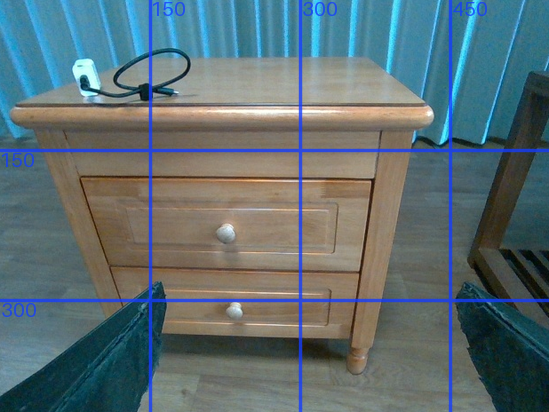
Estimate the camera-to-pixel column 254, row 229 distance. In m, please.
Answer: about 0.476 meters
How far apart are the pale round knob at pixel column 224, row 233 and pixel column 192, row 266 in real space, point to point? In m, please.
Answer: about 0.097 meters
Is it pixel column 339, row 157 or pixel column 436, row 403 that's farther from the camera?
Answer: pixel column 436, row 403
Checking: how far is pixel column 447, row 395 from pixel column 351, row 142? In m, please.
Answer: about 0.494 meters
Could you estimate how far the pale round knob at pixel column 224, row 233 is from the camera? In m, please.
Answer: about 0.459 meters
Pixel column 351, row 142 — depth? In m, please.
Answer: about 0.406 meters
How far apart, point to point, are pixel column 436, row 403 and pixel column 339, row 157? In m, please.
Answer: about 0.473 meters
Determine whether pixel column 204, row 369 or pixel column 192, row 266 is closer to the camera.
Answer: pixel column 192, row 266
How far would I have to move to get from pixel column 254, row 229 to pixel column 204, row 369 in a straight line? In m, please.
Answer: about 0.345 meters
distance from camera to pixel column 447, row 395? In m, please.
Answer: about 0.601 meters
